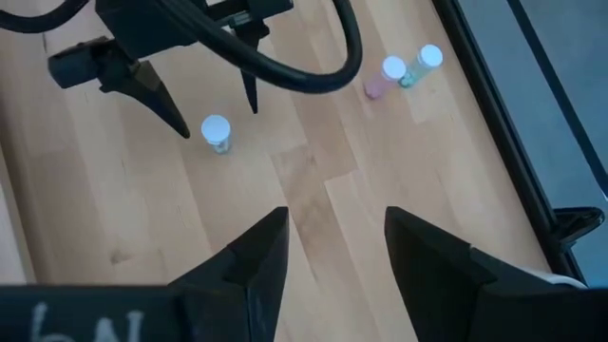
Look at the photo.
Question: In terms of horizontal position, does the gripper sit left of the small bottle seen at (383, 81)? Answer yes or no.
Answer: yes

Question: do the fingertips undershoot the small bottle when the gripper goes 360 millimeters forward? Answer yes or no.
Answer: no

Question: Holding the gripper in place, does the white cap seen at (216, 124) have to shift left to align with it horizontally? Answer yes or no.
Answer: no

Question: Is the gripper's fingertip position past the white cap seen at (216, 124) after moving 400 millimeters forward? Answer yes or no.
Answer: yes

